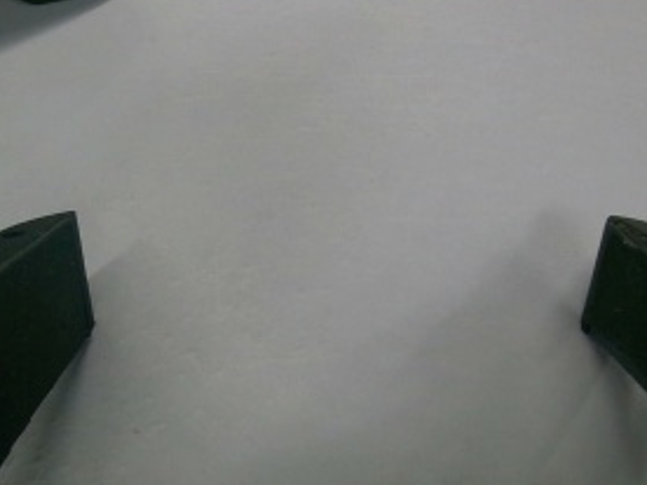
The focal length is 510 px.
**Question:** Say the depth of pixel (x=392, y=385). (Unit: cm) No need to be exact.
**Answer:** 9 centimetres

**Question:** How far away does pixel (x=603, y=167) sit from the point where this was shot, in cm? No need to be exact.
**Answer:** 12 centimetres

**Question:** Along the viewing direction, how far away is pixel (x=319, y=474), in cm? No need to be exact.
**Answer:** 9 centimetres

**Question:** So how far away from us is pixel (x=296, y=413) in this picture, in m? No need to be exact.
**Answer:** 0.09 metres

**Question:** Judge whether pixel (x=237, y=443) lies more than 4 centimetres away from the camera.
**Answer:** yes

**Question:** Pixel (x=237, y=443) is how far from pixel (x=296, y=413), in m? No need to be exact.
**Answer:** 0.01 metres

